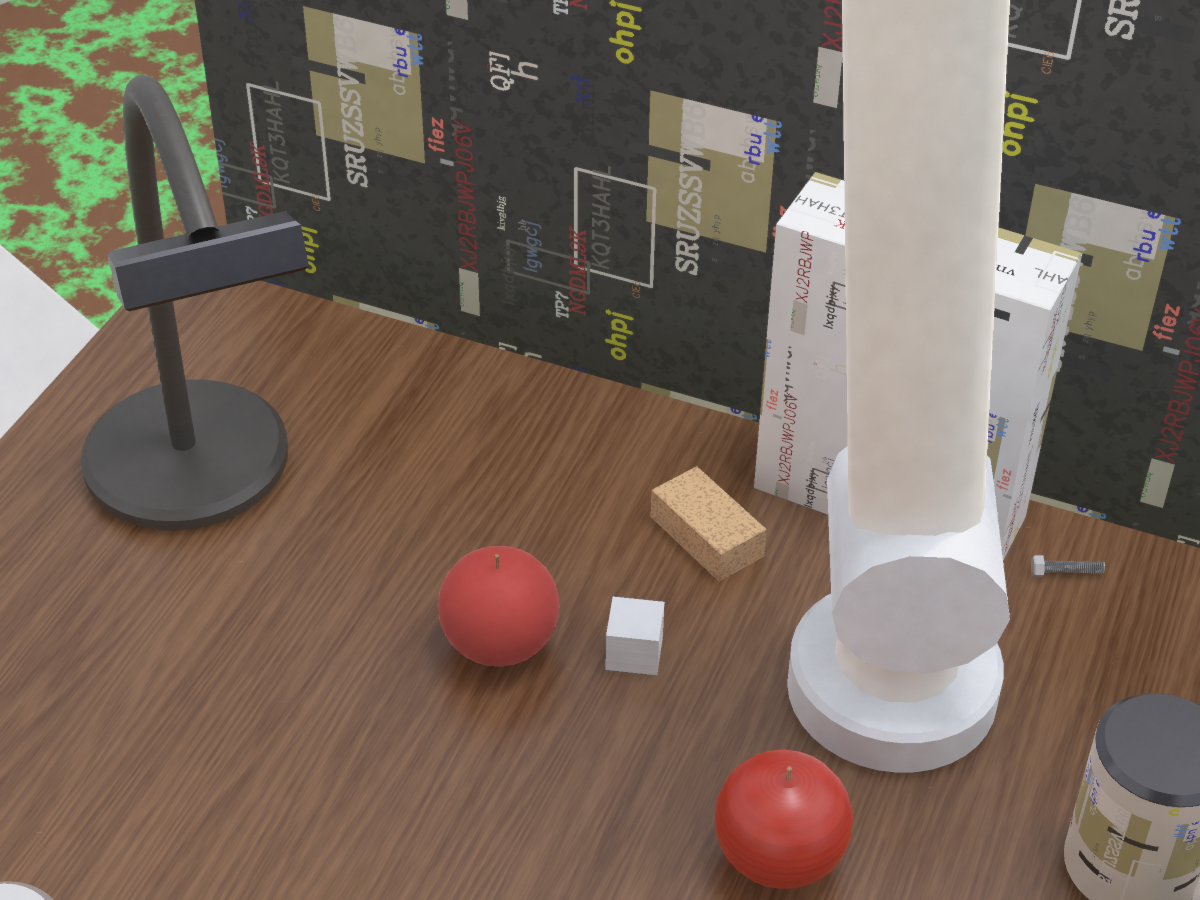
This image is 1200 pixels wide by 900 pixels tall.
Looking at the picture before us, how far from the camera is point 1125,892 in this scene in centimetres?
111.3

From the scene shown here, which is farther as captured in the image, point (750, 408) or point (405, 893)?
point (750, 408)

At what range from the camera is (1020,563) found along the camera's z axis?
1.322m

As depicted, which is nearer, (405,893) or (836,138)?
(405,893)

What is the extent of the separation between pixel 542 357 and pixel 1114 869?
653mm

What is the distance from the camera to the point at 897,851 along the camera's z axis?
1.163 m

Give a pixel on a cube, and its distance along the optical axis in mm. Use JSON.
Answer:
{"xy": [634, 635], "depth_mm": 1234}

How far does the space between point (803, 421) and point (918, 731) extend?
22.5 centimetres

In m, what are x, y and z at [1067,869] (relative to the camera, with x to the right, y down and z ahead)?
(0.257, 0.231, 1.148)

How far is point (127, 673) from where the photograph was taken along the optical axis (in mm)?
1250

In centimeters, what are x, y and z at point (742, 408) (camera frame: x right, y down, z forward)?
(10.6, -3.1, 154.8)

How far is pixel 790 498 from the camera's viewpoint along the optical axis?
4.455 ft

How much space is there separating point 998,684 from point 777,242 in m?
0.288

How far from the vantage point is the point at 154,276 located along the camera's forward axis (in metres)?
0.984

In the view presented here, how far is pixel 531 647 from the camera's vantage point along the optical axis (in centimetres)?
122.8

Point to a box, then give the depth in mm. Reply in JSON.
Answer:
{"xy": [708, 523], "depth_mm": 1309}

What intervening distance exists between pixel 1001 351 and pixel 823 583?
0.200 m

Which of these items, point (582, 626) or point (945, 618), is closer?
point (945, 618)

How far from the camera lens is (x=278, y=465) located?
1.360m
